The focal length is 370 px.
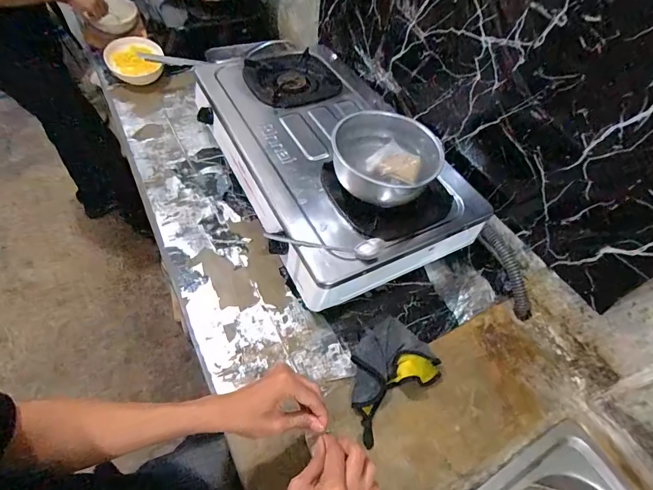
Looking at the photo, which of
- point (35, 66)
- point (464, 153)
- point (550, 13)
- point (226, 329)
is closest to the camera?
point (550, 13)

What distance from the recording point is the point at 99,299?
143.8 cm

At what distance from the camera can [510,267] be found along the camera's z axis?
0.719 meters

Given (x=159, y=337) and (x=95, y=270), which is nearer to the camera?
(x=159, y=337)

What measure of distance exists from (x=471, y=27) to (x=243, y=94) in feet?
1.654

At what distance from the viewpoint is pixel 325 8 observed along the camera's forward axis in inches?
36.93

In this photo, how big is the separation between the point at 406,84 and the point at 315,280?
49.7cm

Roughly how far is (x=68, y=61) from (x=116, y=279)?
2.649 feet

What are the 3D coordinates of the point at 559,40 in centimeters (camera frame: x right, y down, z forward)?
(32.2, -28.3, 50.8)

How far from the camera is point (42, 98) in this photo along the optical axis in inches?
54.73

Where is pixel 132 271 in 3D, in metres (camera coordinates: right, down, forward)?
(-0.793, 0.108, 1.500)

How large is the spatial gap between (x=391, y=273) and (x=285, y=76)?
1.807ft

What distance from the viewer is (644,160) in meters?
0.474

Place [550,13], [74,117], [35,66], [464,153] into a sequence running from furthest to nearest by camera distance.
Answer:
[74,117] > [35,66] > [464,153] > [550,13]

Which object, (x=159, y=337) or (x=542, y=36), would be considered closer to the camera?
(x=542, y=36)

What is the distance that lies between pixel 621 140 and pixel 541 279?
0.277 meters

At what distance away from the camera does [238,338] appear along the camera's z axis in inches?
25.02

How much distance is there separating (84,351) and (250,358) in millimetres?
1038

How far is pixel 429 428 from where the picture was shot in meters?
0.567

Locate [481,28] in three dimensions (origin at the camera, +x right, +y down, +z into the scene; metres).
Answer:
(0.255, -0.357, 0.606)

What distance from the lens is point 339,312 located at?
2.238 feet

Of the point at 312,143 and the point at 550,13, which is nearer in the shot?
the point at 550,13

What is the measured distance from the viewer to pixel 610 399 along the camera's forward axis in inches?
22.00
